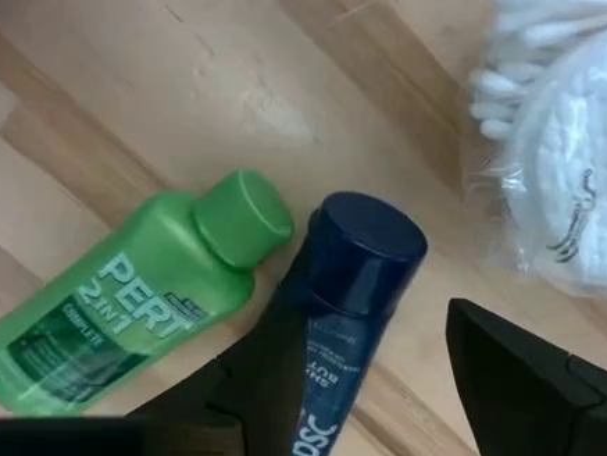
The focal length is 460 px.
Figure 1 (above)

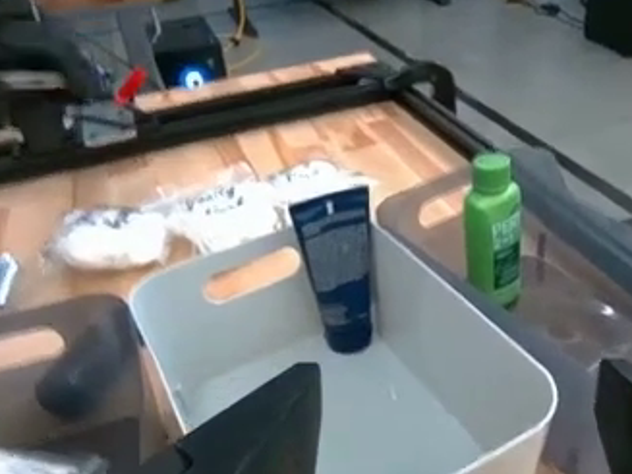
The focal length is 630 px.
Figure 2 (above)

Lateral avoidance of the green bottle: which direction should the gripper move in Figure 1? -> right
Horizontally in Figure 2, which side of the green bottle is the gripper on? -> left
